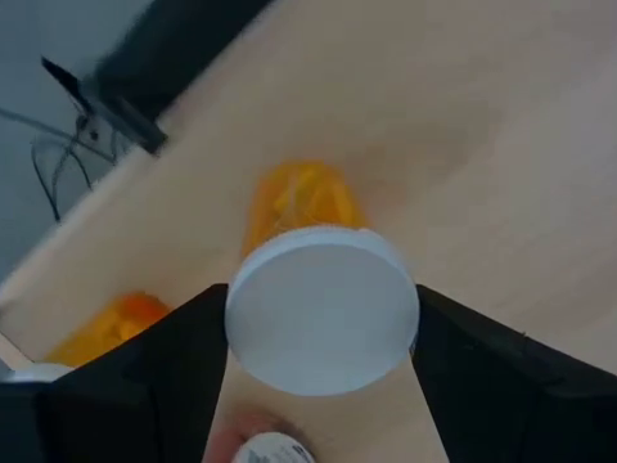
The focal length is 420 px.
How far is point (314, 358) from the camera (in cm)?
9.9
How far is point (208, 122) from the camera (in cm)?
16.0
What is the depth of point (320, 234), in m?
0.086
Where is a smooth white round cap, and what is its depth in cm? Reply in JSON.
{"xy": [324, 302], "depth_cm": 9.1}
